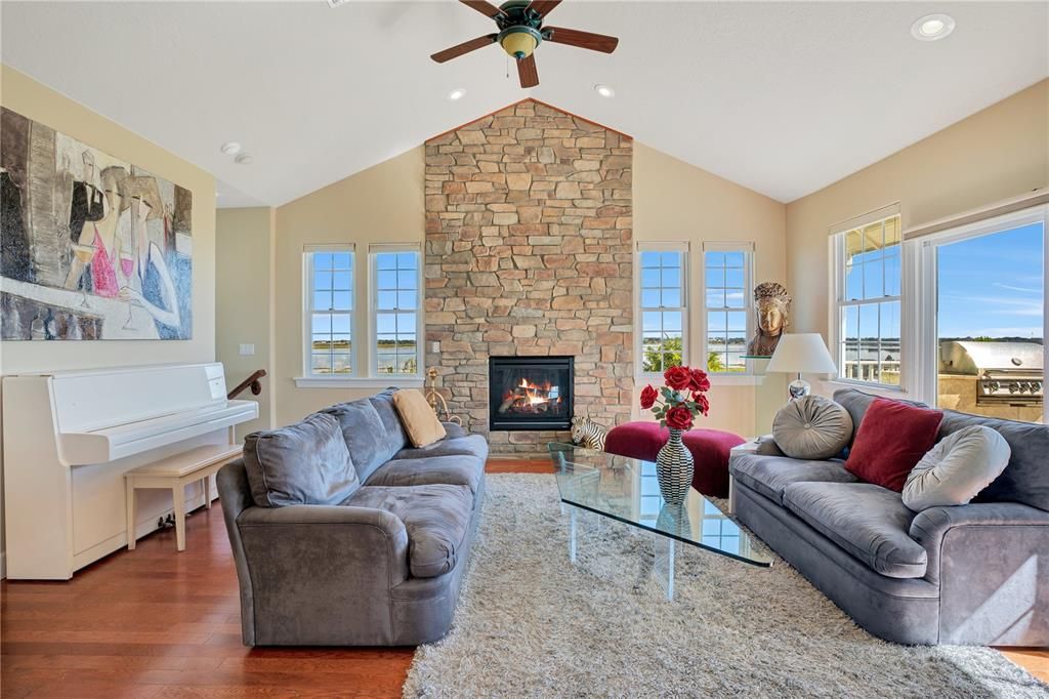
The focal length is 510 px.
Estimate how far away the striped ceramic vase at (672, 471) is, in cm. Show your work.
Edges: (673, 428), (673, 505)
Actual size ≈ 39.9 cm
Apparent size = 505 - 428 = 77 px
Depth = focal length * actual size / apparent size = 510 * 39.9 / 77 = 264.3 cm
